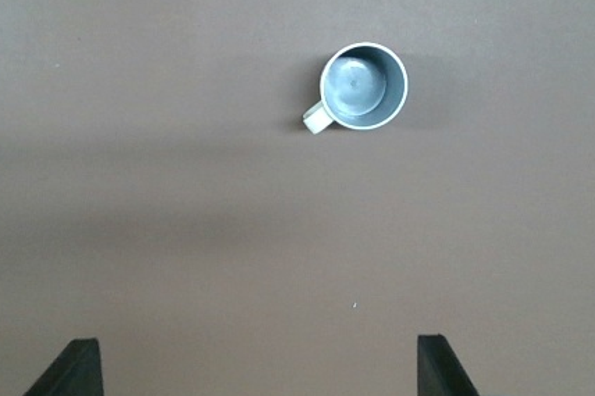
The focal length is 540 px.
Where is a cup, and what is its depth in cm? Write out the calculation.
Position in the image: (366, 77)
Endpoints: (320, 89), (408, 82)
Size in pixels = √((408 - 320)² + (89 - 82)²) = 88 px
Physical size ≈ 9.8 cm
Distance from the camera = focal length × physical size / size in pixels = 540 × 9.8 / 88 = 60.1 cm
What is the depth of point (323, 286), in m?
0.64
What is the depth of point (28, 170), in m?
0.62
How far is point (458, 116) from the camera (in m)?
0.60
